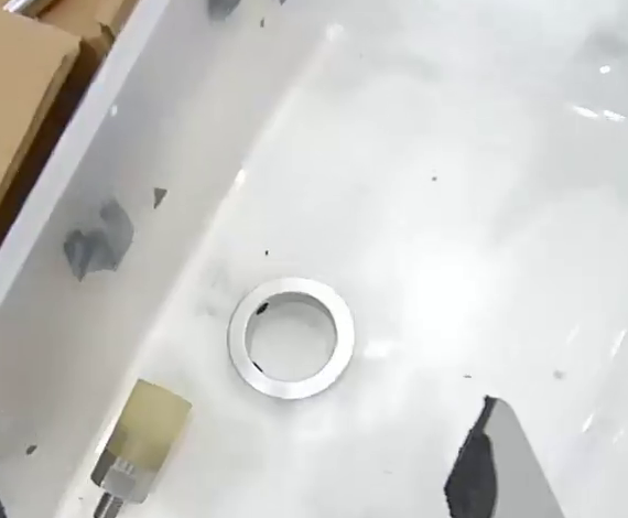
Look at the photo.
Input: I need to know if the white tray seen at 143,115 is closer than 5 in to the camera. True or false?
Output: False.
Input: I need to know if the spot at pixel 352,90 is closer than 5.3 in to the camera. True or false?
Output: False.
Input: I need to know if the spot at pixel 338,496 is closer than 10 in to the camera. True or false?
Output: True.
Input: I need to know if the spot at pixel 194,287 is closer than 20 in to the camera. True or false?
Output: True.
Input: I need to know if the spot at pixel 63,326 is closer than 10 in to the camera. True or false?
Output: True.
